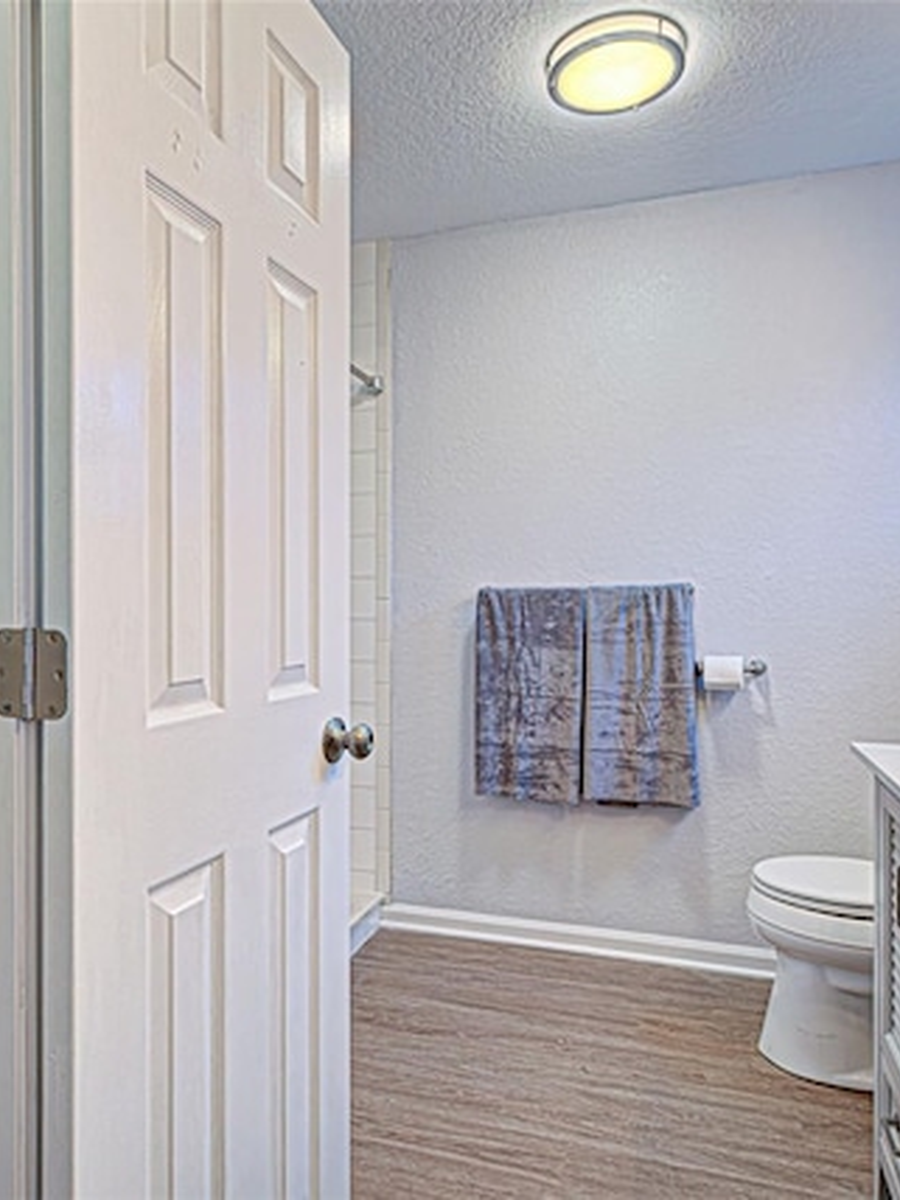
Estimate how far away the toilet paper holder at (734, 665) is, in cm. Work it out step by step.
Edge pixels: (695, 668), (769, 666)
Actual size ≈ 21.1 cm
Size in the image = √((769 − 695)² + (668 − 666)²) = 74 px
Focal length ≈ 950 px
Distance = focal length × actual size ÷ size in the image = 950 × 21.1 ÷ 74 = 270.9 cm
